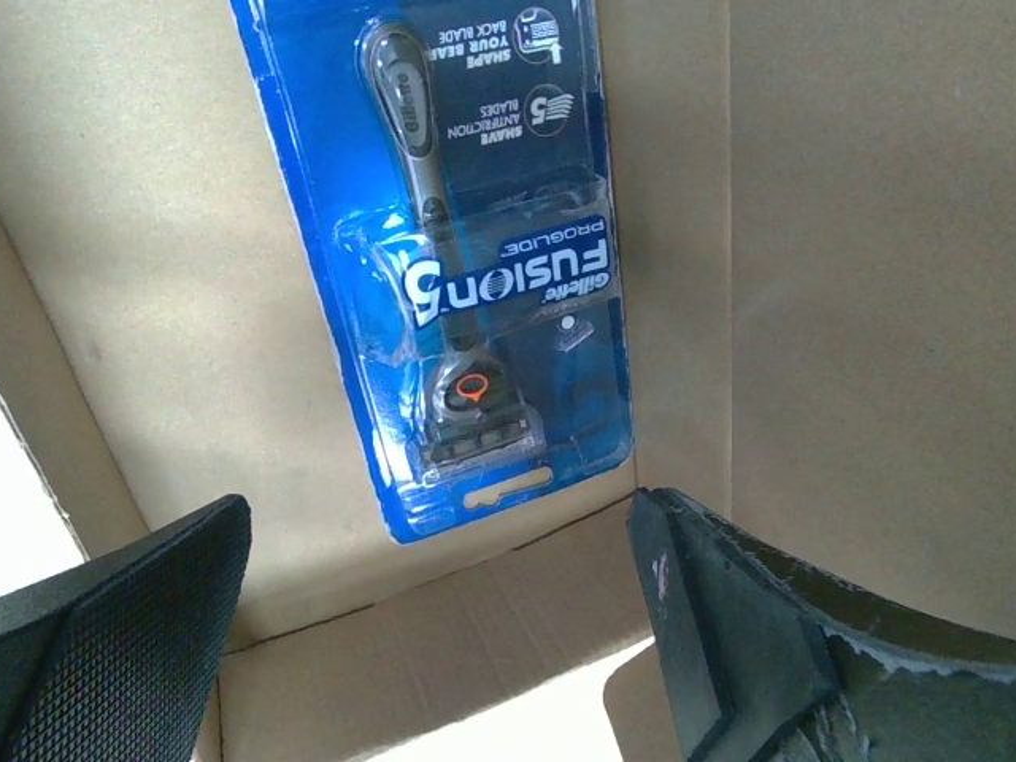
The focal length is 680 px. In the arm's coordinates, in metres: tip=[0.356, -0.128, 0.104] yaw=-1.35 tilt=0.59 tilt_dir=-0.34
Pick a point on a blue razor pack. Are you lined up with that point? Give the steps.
Blue razor pack: at (434, 99)
Spot straight below the gripper: (378, 381)
Error right in the picture ~ 0.019 m
Error up in the picture ~ 0.083 m
Picture right, in the arm's axes = (cos(yaw), sin(yaw)) = (cos(-1.35), sin(-1.35)) = (0.219, -0.976)
Picture up, in the arm's axes = (-sin(yaw), cos(yaw)) = (0.976, 0.219)
Move = error right * picture right + error up * picture up = 0.019 * (0.219, -0.976) + 0.083 * (0.976, 0.219) = (0.085, 0.000) m
New position = tip + move = (0.356, -0.128) + (0.085, 0.000) = (0.441, -0.128) m
Distance to move = sqrt(0.085**2 + 0.000**2) = 0.085 m
Lined up (within 0.02 m)? 0.085 >= 0.02, so no
